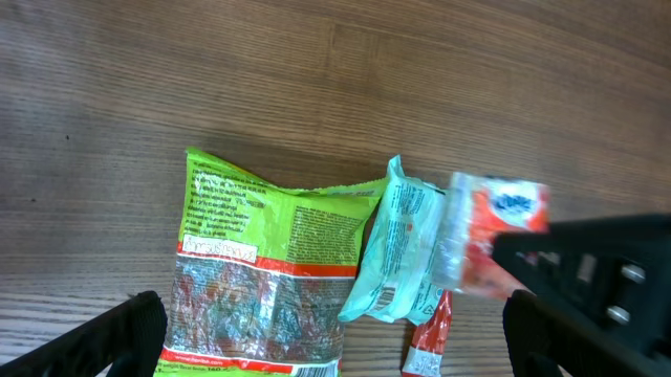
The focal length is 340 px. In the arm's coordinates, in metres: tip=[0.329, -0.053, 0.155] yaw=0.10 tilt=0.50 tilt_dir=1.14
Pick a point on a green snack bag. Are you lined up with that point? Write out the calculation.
Green snack bag: at (268, 245)
Spot straight below the gripper: (280, 232)
Gap right in the image: about -0.008 m
Gap up in the image: about -0.009 m
Image right, in the arm's axes = (cos(yaw), sin(yaw)) = (cos(0.10), sin(0.10)) = (0.995, 0.100)
Image up, in the arm's axes = (-sin(yaw), cos(yaw)) = (-0.100, 0.995)
Move = gap right * image right + gap up * image up = -0.008 * (0.995, 0.100) + (-0.009) * (-0.100, 0.995) = (-0.007, -0.010) m
Goal = tip + move = (0.329, -0.053) + (-0.007, -0.010) = (0.322, -0.063) m
Length of the move = sqrt((-0.007)^2 + (-0.010)^2) = 0.012 m
Lined up (within 0.02 m)? 0.012 < 0.02, so yes
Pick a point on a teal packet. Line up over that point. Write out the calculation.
Teal packet: at (394, 293)
Spot straight below the gripper: (280, 232)
Gap right in the image: about 0.082 m
Gap up in the image: about -0.046 m
Image right, in the arm's axes = (cos(yaw), sin(yaw)) = (cos(0.10), sin(0.10)) = (0.995, 0.100)
Image up, in the arm's axes = (-sin(yaw), cos(yaw)) = (-0.100, 0.995)
Move = gap right * image right + gap up * image up = 0.082 * (0.995, 0.100) + (-0.046) * (-0.100, 0.995) = (0.086, -0.038) m
Goal = tip + move = (0.329, -0.053) + (0.086, -0.038) = (0.415, -0.091) m
Length of the move = sqrt(0.086^2 + (-0.038)^2) = 0.094 m
Lined up to begin with (within 0.02 m)? 0.094 >= 0.02, so no
